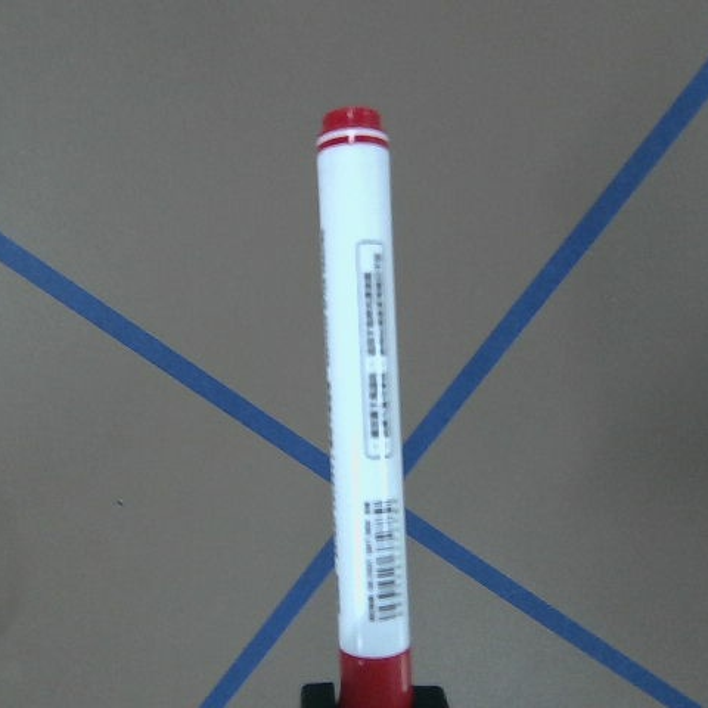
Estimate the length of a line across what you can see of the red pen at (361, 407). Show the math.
True size ≈ 1.4 cm
Opposite edges: (329, 409), (399, 406)
Size in pixels = √((399 - 329)² + (409 - 406)²) = 70 px
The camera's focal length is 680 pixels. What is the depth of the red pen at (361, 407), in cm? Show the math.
Depth = focal length × true size / size in pixels = 680 × 1.4 / 70 = 13.6 cm
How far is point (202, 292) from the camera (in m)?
0.286
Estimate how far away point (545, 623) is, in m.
0.324
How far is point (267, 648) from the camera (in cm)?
32.7
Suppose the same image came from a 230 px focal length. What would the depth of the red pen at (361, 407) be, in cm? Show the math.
Depth = focal length × true size / size in pixels = 230 × 1.4 / 70 = 4.6 cm
